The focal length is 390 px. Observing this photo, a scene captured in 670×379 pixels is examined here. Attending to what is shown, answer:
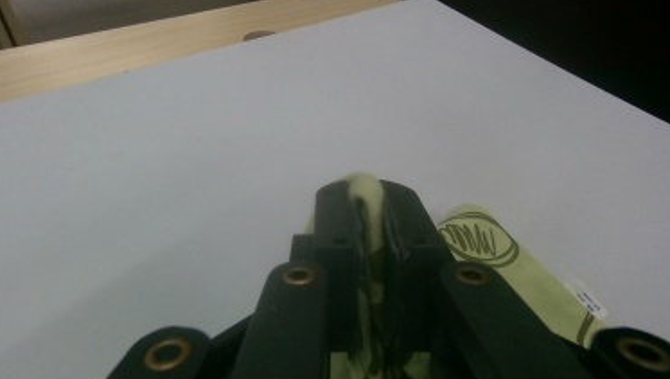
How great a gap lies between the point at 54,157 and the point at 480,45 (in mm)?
416

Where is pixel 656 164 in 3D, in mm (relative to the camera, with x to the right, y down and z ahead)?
(285, -22, 350)

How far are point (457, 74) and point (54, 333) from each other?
37.0 centimetres

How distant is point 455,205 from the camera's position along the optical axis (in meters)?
0.262

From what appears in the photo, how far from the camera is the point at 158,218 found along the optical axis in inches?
8.35

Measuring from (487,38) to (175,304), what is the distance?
1.438 feet

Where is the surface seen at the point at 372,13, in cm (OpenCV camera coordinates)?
(4.2, -19.9, 44.1)

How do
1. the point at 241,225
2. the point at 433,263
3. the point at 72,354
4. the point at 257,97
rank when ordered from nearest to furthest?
the point at 433,263
the point at 72,354
the point at 241,225
the point at 257,97

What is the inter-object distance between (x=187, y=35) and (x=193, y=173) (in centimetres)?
21.0

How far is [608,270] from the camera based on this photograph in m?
0.252

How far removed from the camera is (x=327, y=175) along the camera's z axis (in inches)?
10.22

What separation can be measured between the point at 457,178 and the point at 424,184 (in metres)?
0.028

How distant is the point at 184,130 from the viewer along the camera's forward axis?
26.1 cm

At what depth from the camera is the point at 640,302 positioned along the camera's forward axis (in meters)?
0.240

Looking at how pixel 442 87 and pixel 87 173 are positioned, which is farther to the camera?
pixel 442 87

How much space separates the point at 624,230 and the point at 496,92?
164mm

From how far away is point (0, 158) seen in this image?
0.711 ft

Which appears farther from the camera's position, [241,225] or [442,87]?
[442,87]

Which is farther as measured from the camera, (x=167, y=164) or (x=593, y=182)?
(x=593, y=182)

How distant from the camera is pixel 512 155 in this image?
12.40 inches

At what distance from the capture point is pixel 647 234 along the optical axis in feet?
0.932

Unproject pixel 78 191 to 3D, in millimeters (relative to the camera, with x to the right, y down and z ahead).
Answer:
(-144, 1, 213)

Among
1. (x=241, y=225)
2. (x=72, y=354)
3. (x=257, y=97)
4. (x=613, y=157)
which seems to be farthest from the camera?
(x=613, y=157)
